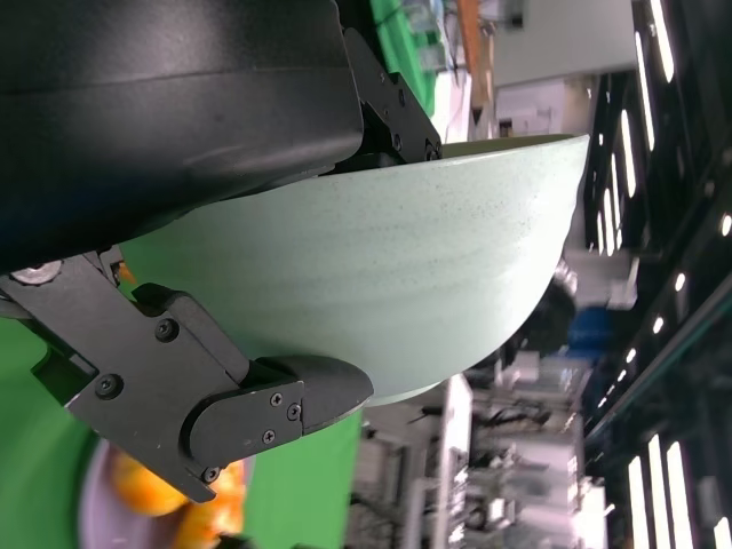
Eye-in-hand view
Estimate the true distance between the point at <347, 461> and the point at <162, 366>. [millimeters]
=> approximately 741 mm
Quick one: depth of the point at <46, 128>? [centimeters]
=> approximately 6.0 cm
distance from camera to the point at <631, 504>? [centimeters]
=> approximately 484.4 cm
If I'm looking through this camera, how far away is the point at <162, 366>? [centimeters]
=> approximately 9.4 cm
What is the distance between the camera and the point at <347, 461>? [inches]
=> approximately 30.4 in
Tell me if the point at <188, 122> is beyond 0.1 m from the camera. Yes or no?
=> no
